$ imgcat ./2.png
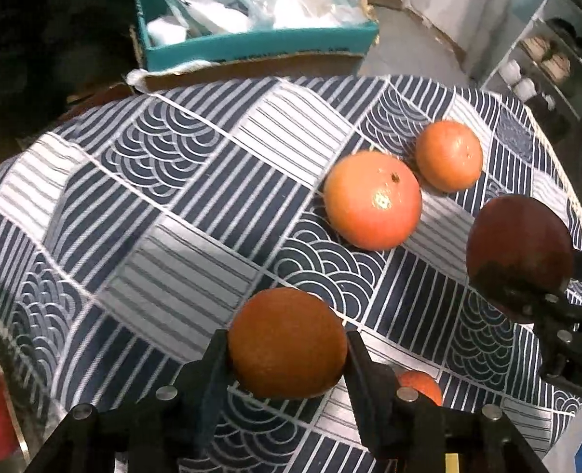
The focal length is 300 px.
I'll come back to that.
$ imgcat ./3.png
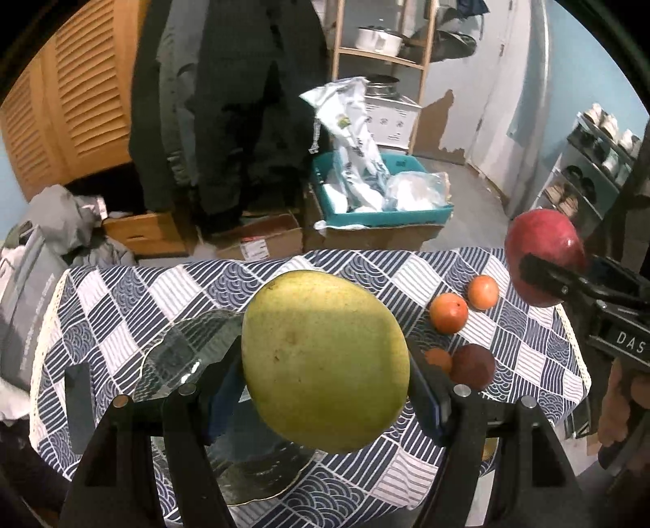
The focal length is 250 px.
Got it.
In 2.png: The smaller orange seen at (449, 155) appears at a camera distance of 20.2 cm.
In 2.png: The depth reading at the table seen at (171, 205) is 18.1 cm.
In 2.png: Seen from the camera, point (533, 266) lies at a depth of 11.0 cm.
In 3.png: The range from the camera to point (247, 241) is 73.5 cm.
